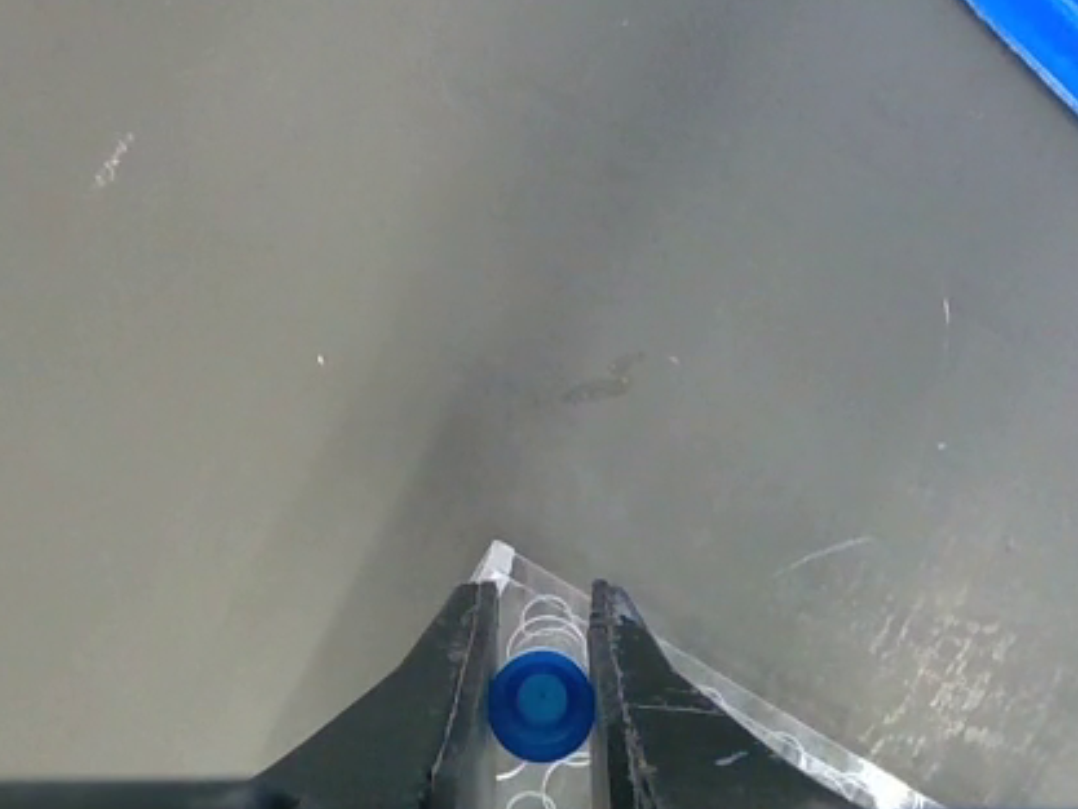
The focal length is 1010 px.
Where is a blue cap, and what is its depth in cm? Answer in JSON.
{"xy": [539, 693], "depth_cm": 11.9}
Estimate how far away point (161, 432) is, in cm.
21.4
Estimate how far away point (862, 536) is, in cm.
21.4
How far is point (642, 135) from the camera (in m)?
0.208
